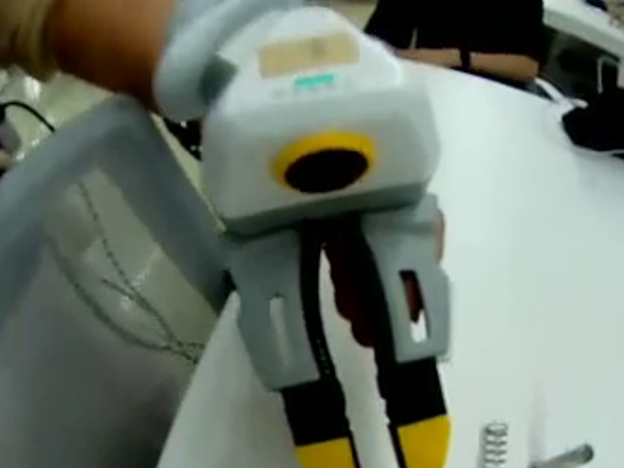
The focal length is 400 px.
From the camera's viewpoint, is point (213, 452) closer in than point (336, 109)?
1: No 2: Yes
1: No
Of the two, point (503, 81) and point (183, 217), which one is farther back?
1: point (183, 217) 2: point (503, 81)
2: point (503, 81)
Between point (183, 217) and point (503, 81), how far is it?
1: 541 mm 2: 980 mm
2: 980 mm
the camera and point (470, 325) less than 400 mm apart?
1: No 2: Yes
2: Yes
